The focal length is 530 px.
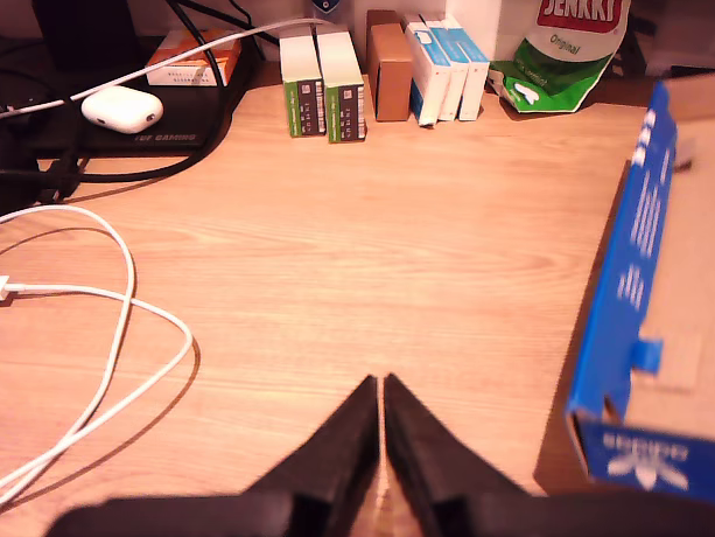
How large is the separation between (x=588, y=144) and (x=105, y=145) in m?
0.395

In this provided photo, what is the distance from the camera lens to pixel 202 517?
55 millimetres

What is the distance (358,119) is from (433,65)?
7.9 cm

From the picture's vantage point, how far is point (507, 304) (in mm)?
299

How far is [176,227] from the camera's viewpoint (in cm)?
36.5

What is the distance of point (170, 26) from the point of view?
0.589 m

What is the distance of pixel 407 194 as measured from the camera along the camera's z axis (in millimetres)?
392

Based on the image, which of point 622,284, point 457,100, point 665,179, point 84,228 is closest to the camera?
point 622,284

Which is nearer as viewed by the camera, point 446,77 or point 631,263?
point 631,263

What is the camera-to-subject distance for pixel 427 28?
0.524 meters

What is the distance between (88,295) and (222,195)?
4.80 inches

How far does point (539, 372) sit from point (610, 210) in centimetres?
16.6

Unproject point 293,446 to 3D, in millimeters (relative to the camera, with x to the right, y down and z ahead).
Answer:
(-28, 79, 234)

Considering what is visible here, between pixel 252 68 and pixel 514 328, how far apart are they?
0.430 metres

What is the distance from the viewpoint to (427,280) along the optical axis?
0.316 m

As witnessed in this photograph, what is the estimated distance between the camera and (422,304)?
0.986 feet

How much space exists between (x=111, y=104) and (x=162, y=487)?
1.106ft

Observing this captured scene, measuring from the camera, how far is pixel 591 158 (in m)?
0.425

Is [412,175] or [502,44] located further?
[502,44]

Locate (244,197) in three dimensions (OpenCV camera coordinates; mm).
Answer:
(-83, -52, 391)

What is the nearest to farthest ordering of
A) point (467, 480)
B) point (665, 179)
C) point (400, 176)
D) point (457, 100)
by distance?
point (467, 480) < point (665, 179) < point (400, 176) < point (457, 100)

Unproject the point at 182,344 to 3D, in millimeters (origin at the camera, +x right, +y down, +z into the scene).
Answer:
(-93, 41, 281)
